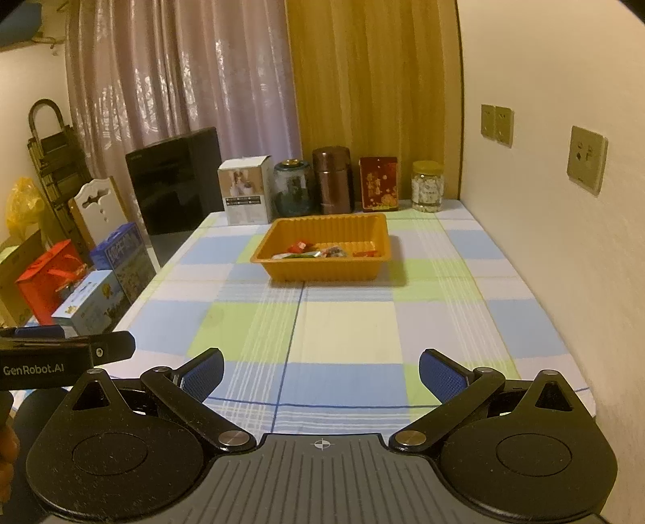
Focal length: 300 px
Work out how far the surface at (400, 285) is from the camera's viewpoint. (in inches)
Approximately 22.5 inches.
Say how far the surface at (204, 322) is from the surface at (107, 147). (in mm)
Approximately 2033 millimetres.
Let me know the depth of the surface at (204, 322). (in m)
Approximately 0.529 metres.
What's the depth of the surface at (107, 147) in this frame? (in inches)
Approximately 63.9 inches.
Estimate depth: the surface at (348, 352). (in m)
Approximately 0.447 metres.
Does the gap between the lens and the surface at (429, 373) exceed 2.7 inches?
Yes.
